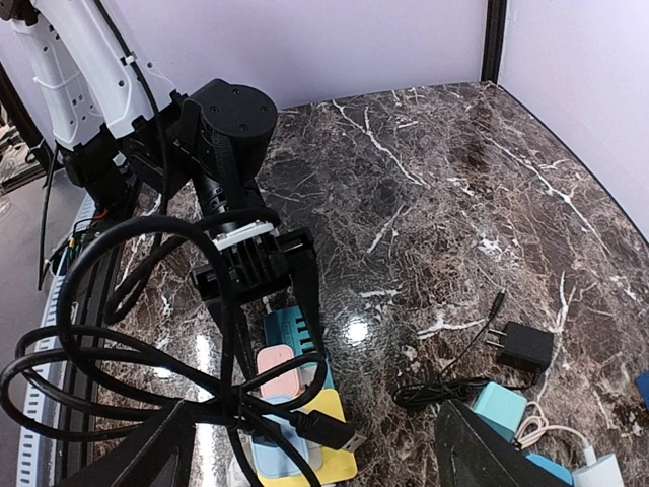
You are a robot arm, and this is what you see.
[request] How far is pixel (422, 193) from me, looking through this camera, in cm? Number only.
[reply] 42.8
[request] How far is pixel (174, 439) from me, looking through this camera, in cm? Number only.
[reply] 7.9
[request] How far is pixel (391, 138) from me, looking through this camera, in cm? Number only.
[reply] 51.1
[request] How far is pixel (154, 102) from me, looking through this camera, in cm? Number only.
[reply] 26.0
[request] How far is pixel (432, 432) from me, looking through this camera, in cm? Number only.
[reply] 25.1
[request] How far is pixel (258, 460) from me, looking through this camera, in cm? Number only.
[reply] 18.1
